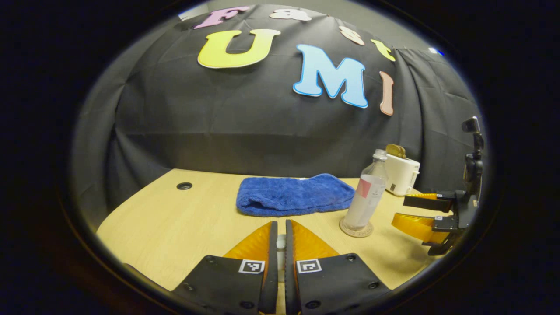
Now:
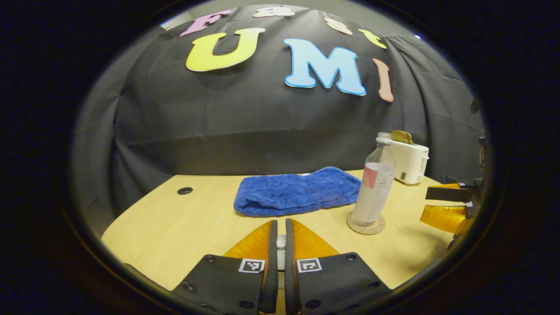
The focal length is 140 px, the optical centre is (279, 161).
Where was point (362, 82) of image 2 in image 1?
[365, 95]
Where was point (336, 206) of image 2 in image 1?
[330, 210]
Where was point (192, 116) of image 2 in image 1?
[198, 112]
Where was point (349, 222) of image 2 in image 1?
[341, 225]
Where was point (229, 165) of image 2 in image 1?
[229, 163]
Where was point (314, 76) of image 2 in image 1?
[321, 85]
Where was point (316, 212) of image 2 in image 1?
[312, 215]
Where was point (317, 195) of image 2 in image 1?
[314, 200]
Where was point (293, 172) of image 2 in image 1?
[291, 176]
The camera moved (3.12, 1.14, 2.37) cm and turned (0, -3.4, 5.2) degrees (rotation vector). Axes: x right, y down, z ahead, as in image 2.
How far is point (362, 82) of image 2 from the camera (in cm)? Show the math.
In image 1: (365, 95)
Lens distortion: too large to triangulate
Depth ≈ 47.4 cm
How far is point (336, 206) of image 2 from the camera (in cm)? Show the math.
In image 1: (330, 210)
Lens distortion: too large to triangulate
Depth ≈ 32.8 cm
